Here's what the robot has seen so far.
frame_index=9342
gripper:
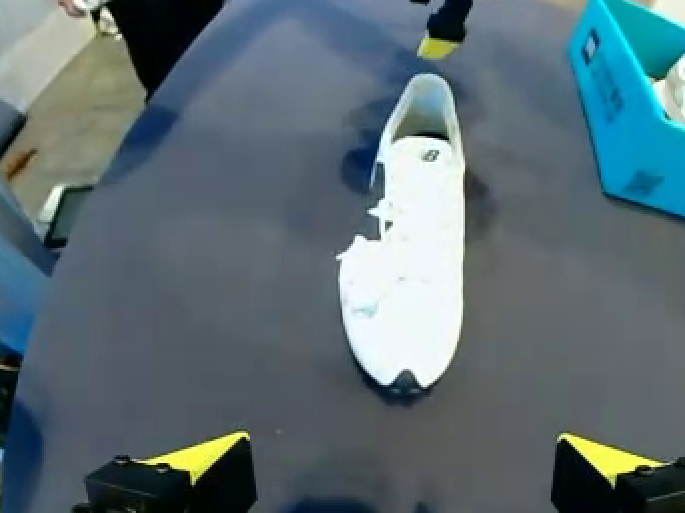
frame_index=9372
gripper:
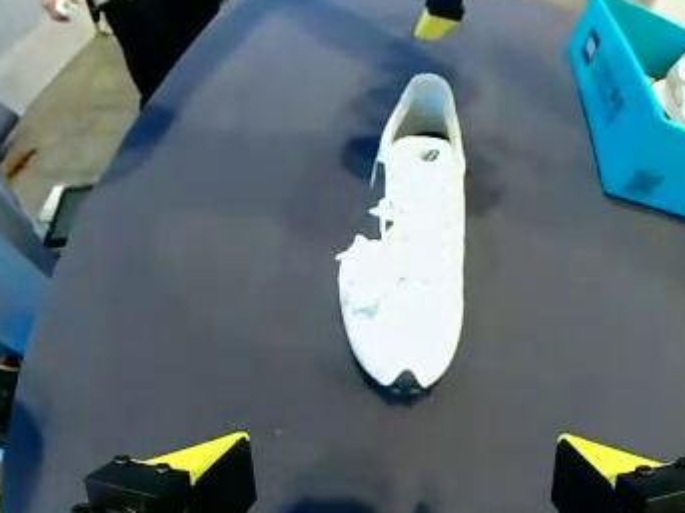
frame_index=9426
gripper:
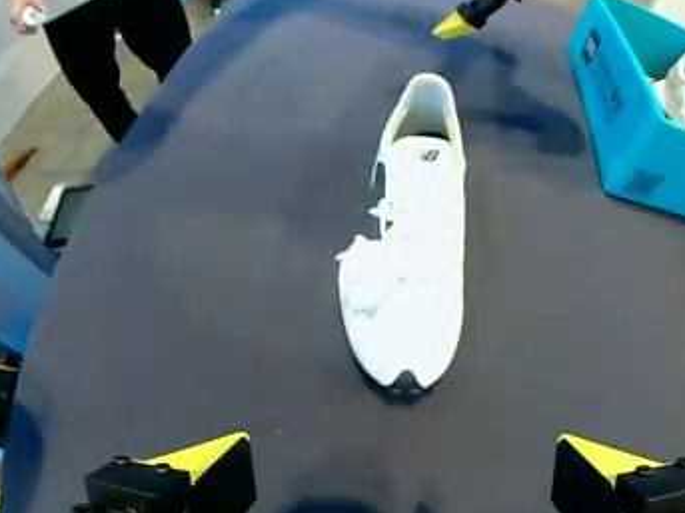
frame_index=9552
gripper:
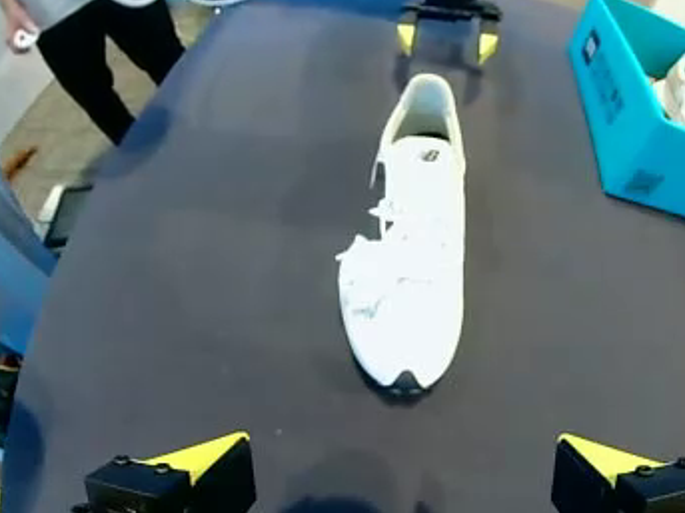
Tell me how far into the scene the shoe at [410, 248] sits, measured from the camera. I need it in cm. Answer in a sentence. The distance from the camera to the shoe at [410, 248] is 32.8 centimetres.
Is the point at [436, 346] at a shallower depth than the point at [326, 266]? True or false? true
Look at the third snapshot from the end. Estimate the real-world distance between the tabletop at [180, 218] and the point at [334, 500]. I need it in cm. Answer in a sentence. Measured point to point, the tabletop at [180, 218] and the point at [334, 500] are 32.7 centimetres apart.
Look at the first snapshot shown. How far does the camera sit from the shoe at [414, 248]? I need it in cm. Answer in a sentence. The shoe at [414, 248] has a depth from the camera of 32.7 centimetres.
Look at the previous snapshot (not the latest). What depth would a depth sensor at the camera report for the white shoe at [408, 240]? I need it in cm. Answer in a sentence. Seen from the camera, the white shoe at [408, 240] lies at a depth of 33.0 centimetres.
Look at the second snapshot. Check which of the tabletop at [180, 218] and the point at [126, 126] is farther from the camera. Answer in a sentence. As for the tabletop at [180, 218] and the point at [126, 126], the farther away is the point at [126, 126].
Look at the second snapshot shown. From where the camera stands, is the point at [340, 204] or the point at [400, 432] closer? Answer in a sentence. Depth-wise, of the point at [340, 204] and the point at [400, 432], the nearer is the point at [400, 432].
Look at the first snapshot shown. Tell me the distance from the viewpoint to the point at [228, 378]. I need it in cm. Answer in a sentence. The camera is separated from the point at [228, 378] by 35.8 centimetres.
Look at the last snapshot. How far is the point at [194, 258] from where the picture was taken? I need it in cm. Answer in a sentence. The camera sees the point at [194, 258] at a depth of 42.0 centimetres.
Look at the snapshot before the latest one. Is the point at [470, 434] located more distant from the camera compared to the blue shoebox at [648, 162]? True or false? false
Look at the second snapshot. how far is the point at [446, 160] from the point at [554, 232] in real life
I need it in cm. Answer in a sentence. The point at [554, 232] and the point at [446, 160] sit about 17.4 centimetres from each other.
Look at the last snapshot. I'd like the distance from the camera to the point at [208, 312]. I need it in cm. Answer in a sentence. Measured from the camera, the point at [208, 312] is 39.0 centimetres away.
